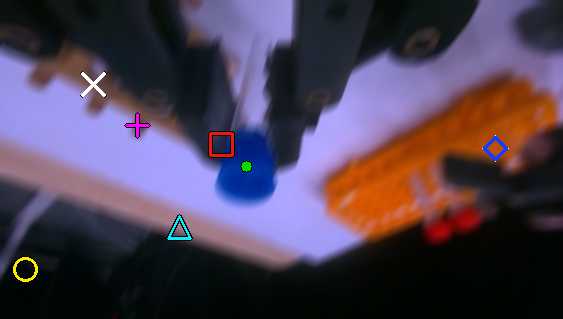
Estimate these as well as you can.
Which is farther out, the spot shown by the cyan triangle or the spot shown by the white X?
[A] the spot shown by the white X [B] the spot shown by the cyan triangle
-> B
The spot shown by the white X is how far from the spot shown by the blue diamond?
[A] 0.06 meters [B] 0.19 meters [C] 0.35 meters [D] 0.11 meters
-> C
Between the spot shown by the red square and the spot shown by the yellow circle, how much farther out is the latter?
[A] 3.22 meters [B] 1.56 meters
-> B
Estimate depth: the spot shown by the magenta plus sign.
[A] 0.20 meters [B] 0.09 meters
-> A
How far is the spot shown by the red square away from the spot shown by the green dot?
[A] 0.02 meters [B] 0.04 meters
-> A
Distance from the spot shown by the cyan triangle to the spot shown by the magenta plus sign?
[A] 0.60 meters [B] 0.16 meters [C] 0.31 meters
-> C
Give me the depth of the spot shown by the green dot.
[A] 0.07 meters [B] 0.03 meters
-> A
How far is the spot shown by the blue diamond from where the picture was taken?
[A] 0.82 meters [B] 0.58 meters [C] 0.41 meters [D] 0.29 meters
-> D
